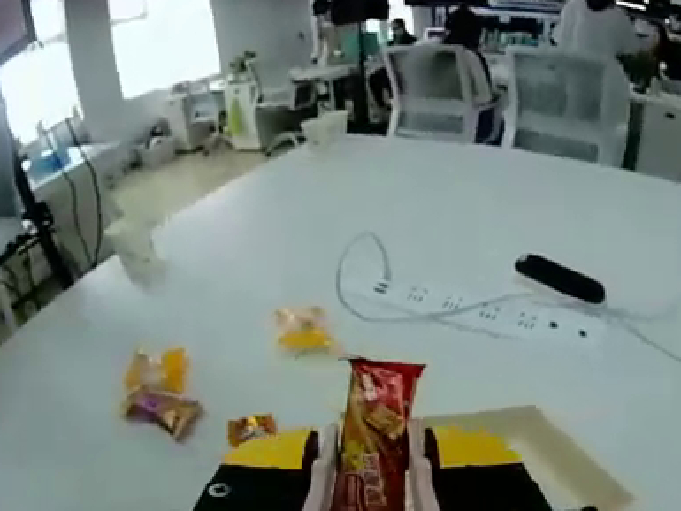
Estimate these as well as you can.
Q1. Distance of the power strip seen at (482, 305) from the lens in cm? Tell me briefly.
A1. Somewhere near 38.6 cm.

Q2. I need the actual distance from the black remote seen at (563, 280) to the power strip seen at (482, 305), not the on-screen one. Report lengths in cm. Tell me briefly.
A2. 10.7 cm or so.

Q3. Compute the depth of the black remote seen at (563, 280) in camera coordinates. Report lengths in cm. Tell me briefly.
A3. I'd say 37.9 cm.

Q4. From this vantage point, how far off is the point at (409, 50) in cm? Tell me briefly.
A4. I'd say 165.3 cm.

